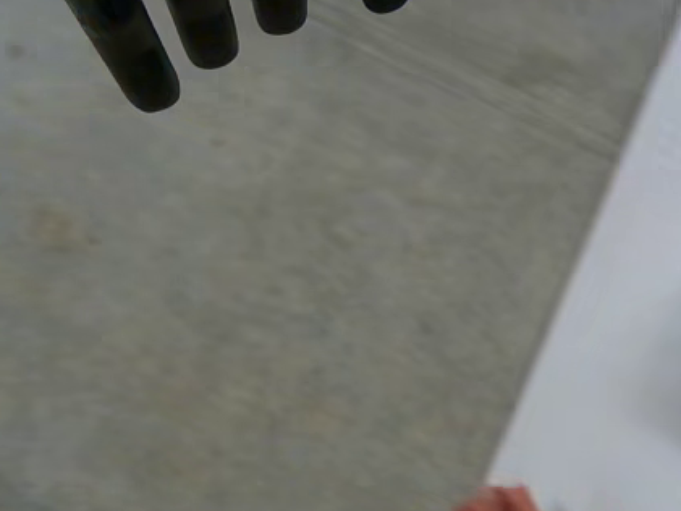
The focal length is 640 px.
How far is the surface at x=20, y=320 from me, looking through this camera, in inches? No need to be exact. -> It's roughly 21 inches from the lens.
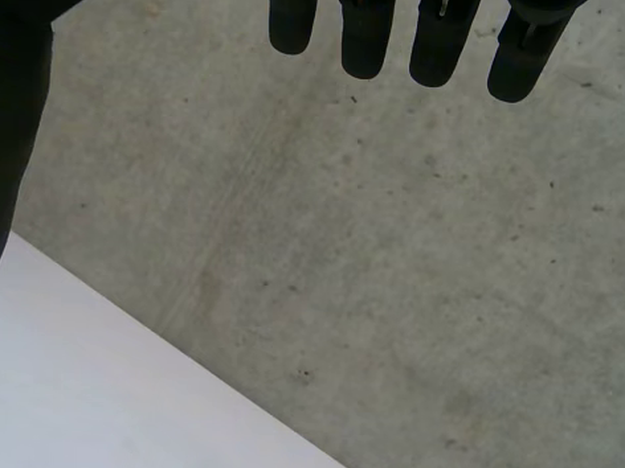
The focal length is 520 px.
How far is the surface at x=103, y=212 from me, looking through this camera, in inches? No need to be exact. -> It's roughly 30 inches from the lens.
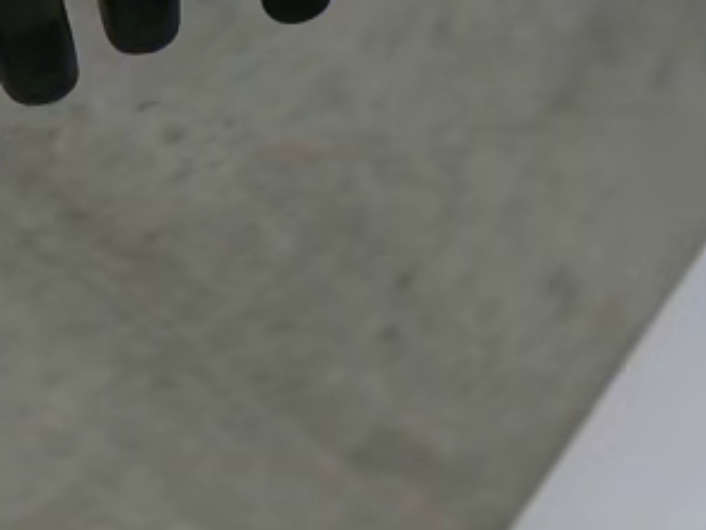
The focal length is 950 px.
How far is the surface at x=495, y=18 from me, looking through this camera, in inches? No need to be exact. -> It's roughly 29 inches from the lens.
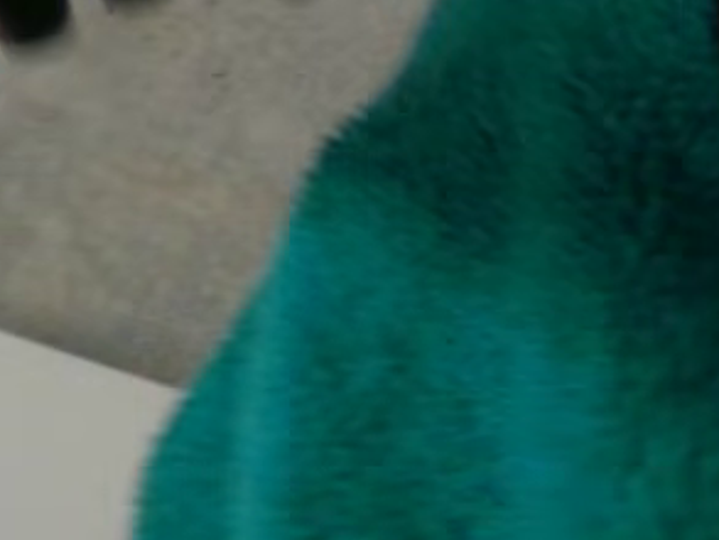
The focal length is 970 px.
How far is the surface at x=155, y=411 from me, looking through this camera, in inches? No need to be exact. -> It's roughly 19 inches from the lens.
